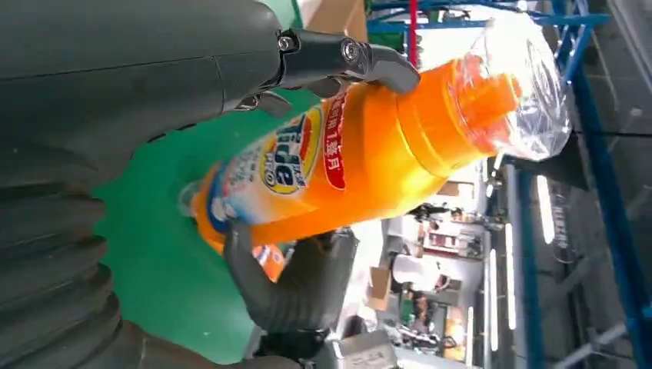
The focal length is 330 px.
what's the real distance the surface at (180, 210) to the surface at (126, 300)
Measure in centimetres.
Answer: 13.7 cm
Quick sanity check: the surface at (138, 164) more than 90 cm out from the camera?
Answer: No
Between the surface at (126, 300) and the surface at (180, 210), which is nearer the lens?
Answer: The surface at (126, 300)
